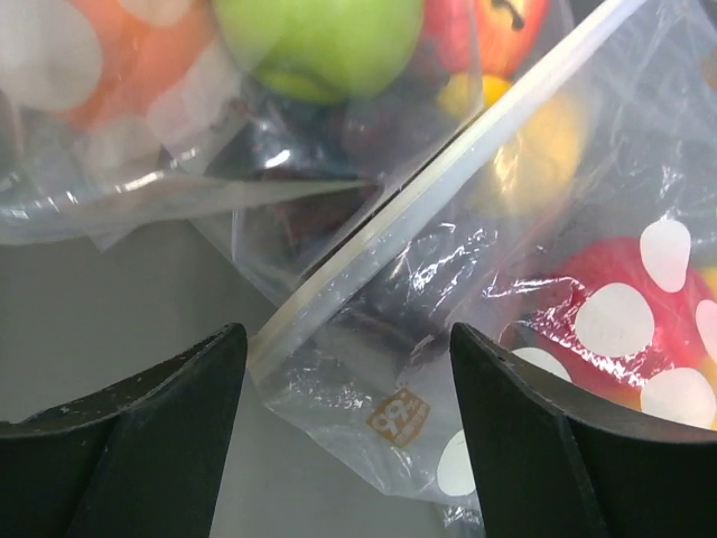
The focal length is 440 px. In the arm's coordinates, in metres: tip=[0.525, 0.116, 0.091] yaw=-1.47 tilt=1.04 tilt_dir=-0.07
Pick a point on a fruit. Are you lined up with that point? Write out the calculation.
Fruit: pixel (319, 50)
Where the gripper would land if it went straight down: (347, 332)
Offset right in the image ≈ -0.015 m
Offset up in the image ≈ 0.092 m
Image right, in the arm's axes = (cos(yaw), sin(yaw)) = (cos(-1.47), sin(-1.47)) = (0.101, -0.995)
Image up, in the arm's axes = (-sin(yaw), cos(yaw)) = (0.995, 0.101)
Move = offset right × image right + offset up × image up = -0.015 × (0.101, -0.995) + 0.092 × (0.995, 0.101) = (0.090, 0.024) m
Target = tip + move = (0.525, 0.116) + (0.090, 0.024) = (0.615, 0.140) m
Length of the move = √(0.090² + 0.024²) = 0.093 m
Lined up (within 0.02 m)? 0.093 ≥ 0.02, so no
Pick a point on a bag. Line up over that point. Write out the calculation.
Bag: pixel (148, 111)
Where the gripper would land if it went straight down: (347, 332)
Offset right in the image ≈ -0.067 m
Offset up in the image ≈ 0.070 m
Image right, in the arm's axes = (cos(yaw), sin(yaw)) = (cos(-1.47), sin(-1.47)) = (0.101, -0.995)
Image up, in the arm's axes = (-sin(yaw), cos(yaw)) = (0.995, 0.101)
Move = offset right × image right + offset up × image up = -0.067 × (0.101, -0.995) + 0.070 × (0.995, 0.101) = (0.063, 0.074) m
Target = tip + move = (0.525, 0.116) + (0.063, 0.074) = (0.588, 0.190) m
Length of the move = √(0.063² + 0.074²) = 0.097 m
Lined up before moving (within 0.02 m)? 0.097 ≥ 0.02, so no
